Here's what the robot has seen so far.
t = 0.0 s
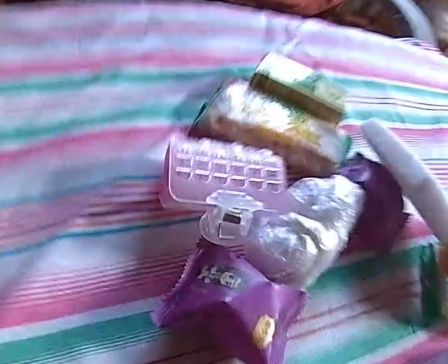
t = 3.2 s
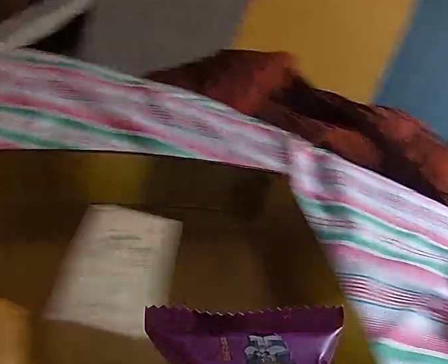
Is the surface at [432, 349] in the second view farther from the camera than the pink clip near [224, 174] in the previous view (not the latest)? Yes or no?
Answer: yes
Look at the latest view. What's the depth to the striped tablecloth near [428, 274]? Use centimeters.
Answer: 41.0
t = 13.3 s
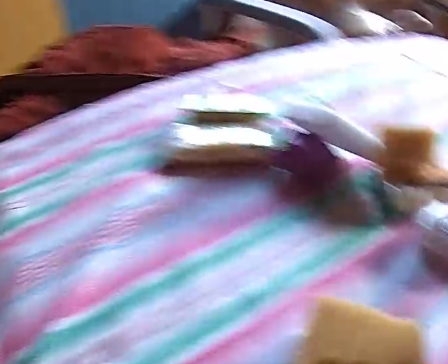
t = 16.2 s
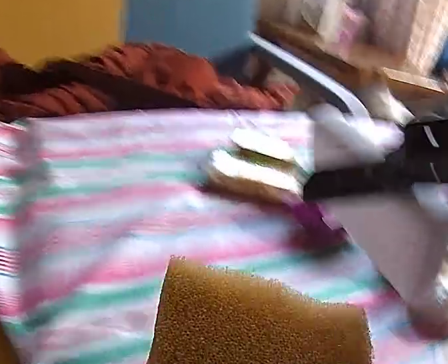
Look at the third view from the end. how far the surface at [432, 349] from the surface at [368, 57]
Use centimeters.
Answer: 83.2
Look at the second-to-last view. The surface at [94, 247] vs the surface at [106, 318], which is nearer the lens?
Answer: surface at [106, 318]
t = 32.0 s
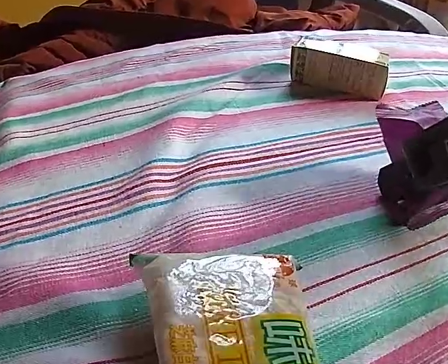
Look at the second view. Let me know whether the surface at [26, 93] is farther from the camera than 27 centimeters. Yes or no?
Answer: yes
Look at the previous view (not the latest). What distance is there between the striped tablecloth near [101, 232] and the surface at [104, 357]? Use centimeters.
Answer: 11.7
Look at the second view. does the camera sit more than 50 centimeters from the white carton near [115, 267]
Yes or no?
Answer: no
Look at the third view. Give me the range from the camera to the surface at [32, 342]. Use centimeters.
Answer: 22.5
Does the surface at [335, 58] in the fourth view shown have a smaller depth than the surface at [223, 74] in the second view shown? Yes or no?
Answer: no
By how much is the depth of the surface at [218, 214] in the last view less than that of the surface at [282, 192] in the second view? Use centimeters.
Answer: 17.0
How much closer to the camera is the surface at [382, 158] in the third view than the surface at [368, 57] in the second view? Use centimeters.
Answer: 66.1
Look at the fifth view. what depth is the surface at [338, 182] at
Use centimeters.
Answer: 20.6
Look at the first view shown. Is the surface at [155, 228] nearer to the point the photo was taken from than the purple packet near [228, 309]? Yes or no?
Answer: no
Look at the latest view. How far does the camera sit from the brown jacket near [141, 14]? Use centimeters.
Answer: 45.9
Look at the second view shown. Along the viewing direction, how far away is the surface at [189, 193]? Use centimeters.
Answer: 35.0
